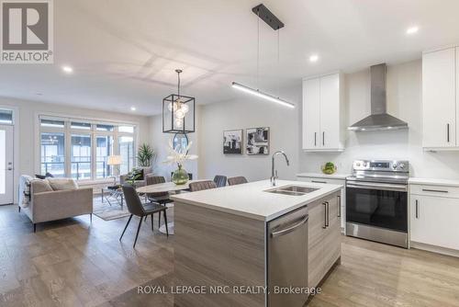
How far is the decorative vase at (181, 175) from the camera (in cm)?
384.6
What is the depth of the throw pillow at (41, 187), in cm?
390.6
